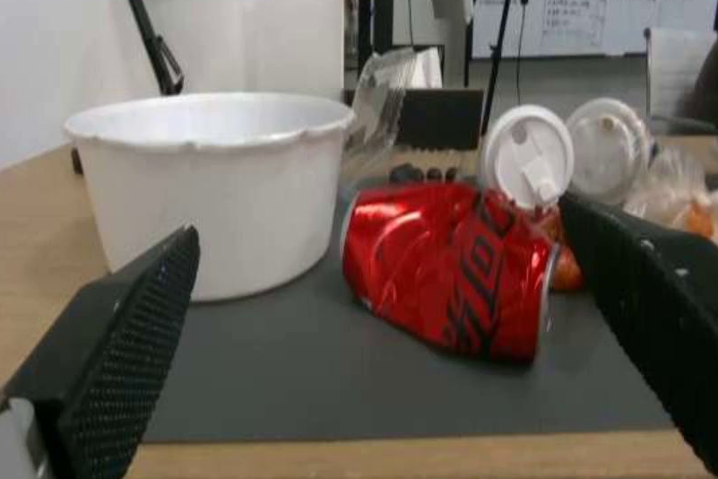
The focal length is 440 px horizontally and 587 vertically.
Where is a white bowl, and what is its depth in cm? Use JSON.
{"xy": [242, 166], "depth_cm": 26.9}
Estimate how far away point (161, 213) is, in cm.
27.9
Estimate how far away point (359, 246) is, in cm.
29.2
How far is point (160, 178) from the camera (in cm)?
26.5
